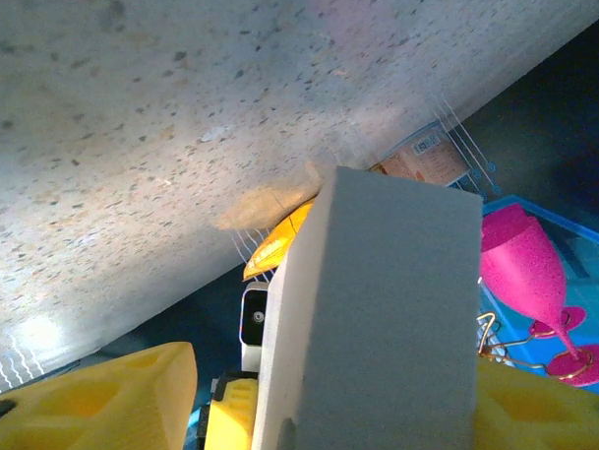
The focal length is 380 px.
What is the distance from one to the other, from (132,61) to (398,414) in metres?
0.070

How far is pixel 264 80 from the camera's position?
0.096 m

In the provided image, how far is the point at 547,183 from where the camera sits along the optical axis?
1.759 ft

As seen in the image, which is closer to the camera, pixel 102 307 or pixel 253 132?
pixel 253 132

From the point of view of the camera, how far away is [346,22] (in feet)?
0.302

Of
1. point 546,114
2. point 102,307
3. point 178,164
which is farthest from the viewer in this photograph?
point 546,114

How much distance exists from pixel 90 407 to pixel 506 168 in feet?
2.096

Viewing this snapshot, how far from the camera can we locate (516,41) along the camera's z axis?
24.4cm

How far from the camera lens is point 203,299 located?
2.555 ft

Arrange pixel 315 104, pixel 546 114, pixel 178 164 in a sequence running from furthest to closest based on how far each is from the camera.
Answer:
pixel 546 114
pixel 315 104
pixel 178 164

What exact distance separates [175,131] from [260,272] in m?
0.315

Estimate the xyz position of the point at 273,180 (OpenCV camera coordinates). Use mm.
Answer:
(-14, -25, 215)

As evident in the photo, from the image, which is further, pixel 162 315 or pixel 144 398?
pixel 162 315

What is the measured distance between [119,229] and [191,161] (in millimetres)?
44

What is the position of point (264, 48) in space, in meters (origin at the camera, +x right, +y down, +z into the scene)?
(-0.008, -0.038, 0.082)

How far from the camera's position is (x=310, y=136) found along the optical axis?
0.559 feet

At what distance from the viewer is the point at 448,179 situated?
1.264 ft

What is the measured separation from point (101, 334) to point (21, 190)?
0.430 m

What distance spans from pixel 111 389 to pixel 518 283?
429 millimetres

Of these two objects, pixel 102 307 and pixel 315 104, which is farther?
pixel 102 307

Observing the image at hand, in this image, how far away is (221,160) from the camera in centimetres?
13.2

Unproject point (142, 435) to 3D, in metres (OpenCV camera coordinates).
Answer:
(-0.027, 0.036, 0.066)

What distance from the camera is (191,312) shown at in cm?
77.2
